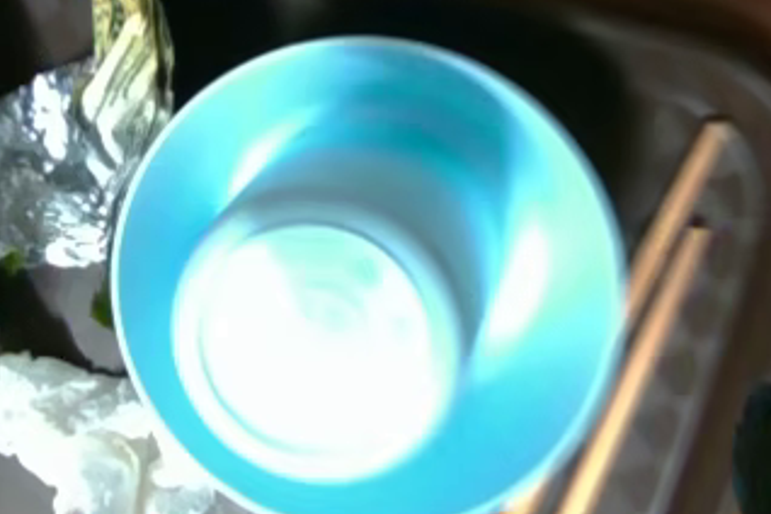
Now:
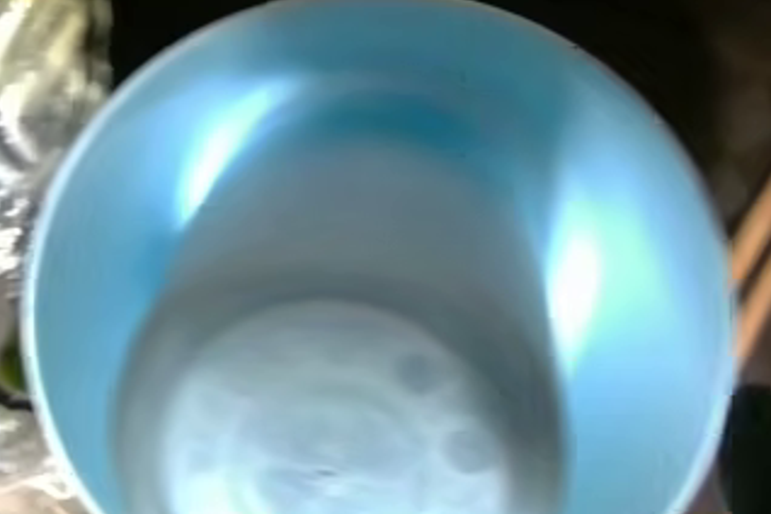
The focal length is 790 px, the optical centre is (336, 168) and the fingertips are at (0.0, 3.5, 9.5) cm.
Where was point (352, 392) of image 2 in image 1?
[327, 278]
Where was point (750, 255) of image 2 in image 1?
[663, 243]
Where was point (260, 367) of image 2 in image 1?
[271, 267]
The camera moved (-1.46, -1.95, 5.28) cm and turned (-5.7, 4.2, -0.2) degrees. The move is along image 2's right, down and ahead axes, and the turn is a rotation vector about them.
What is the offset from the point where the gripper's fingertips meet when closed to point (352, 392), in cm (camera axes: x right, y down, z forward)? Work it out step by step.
Match in image 1: (327, 278)
Lens distortion: small
With the camera's turn undone = (327, 278) rotated by (5.7, -4.2, 0.2) degrees = (269, 199)
Parallax in y = 199 − 392 = -193 px
Pixels from centre = 199 − 168 = 31 px
Depth = (focal length × move down − pixels from centre × move ahead) / parallax = (790 × (-1.95) − 31 × 5.28) / (-193) = (-1540.5 − 163.68) / (-193) = -1704.18 / (-193) = 8.8 cm
Right of the camera = (x − centre x) × depth / focal length = (352 − 336) × 8.8 / 790 = 0.2 cm
Down from the camera = (y − centre y) × depth / focal length = (392 − 168) × 8.8 / 790 = 2.5 cm
Offset = (right, down, depth) − fingertips = (0.2, 2.5, 8.8) − (0.0, 3.5, 9.5) = (0.2, -1.0, -0.7) cm
Between the fingers? maybe
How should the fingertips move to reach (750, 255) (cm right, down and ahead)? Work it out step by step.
Match in image 1: (663, 243)
Lens distortion: small
With the camera's turn undone = (663, 243) rotated by (5.7, -4.2, 0.2) degrees = (596, 164)
Parallax in x = 596 − 750 = -154 px
Pixels from centre = 596 − 336 = 260 px
Depth = (focal length × move right − pixels from centre × move ahead) / parallax = (790 × (-1.46) − 260 × 5.28) / (-154) = (-1153.4 − 1372.8) / (-154) = -2526.2 / (-154) = 16.4 cm
Right of the camera = (x − centre x) × depth / focal length = (750 − 336) × 16.4 / 790 = 8.6 cm
Down from the camera = (y − centre y) × depth / focal length = (255 − 168) × 16.4 / 790 = 1.8 cm
Offset = (right, down, depth) − fingertips = (8.6, 1.8, 16.4) − (0.0, 3.5, 9.5) = (8.6, -1.7, 6.9) cm
Between the fingers? no
